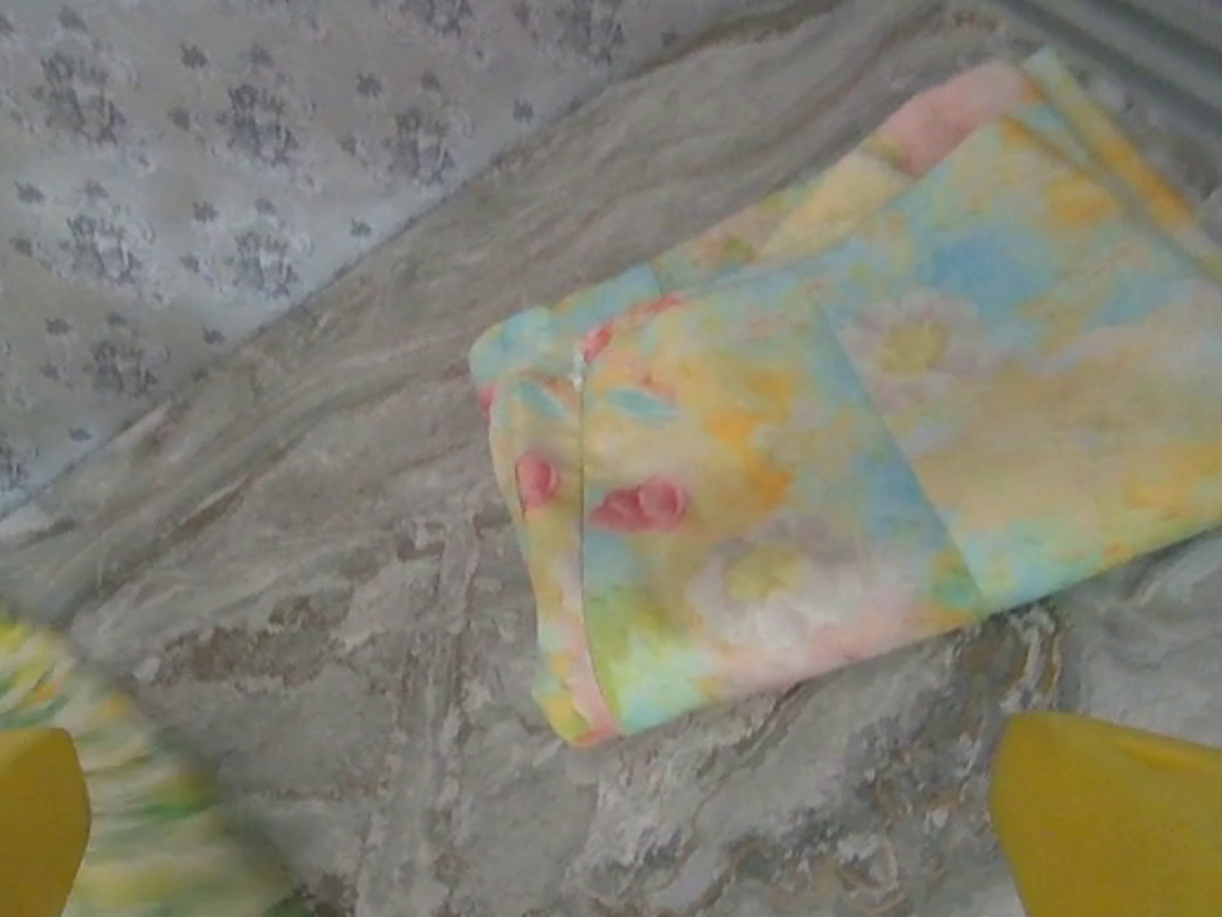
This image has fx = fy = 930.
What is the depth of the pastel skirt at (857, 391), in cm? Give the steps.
Physical span ≈ 23.6 cm
Edge pixels: (516, 527), (1219, 249)
Span in pixels = √((1219 - 516)² + (527 - 249)²) = 756 px
Depth = focal length · physical span / span in pixels = 930 · 23.6 / 756 = 29.0 cm
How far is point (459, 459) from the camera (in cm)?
41.6
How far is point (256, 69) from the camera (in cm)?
46.5
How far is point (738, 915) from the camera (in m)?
0.259
